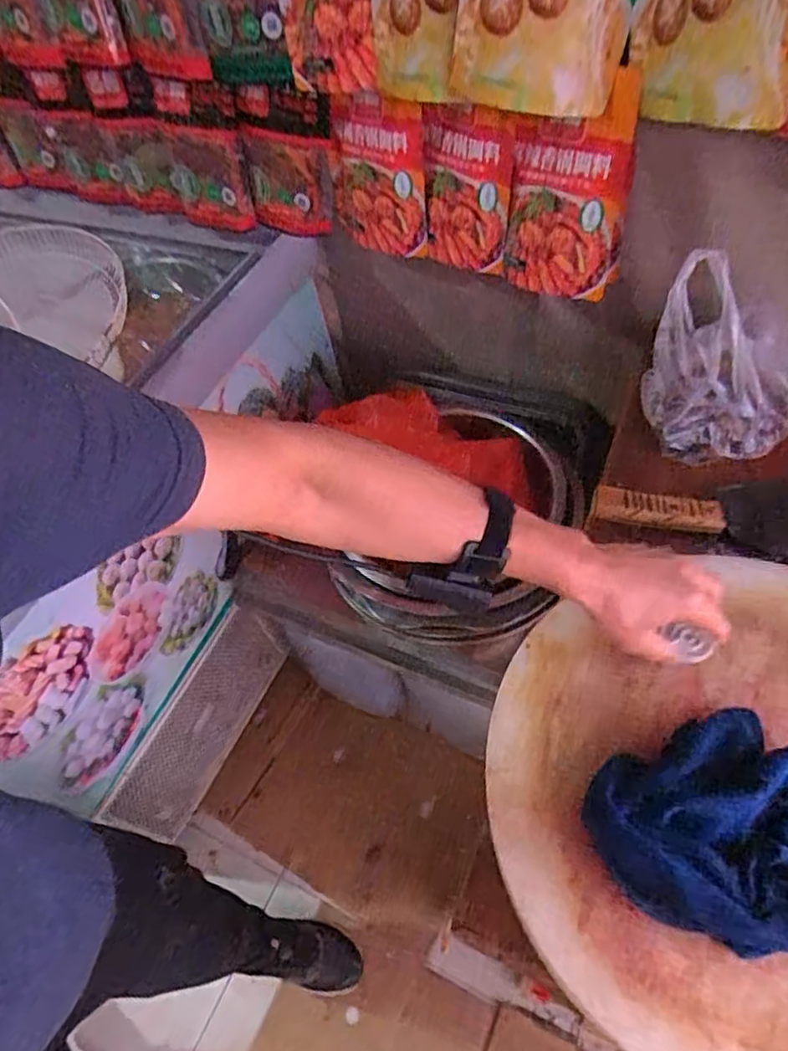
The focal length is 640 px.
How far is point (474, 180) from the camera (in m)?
0.91
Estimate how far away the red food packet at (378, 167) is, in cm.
97.4
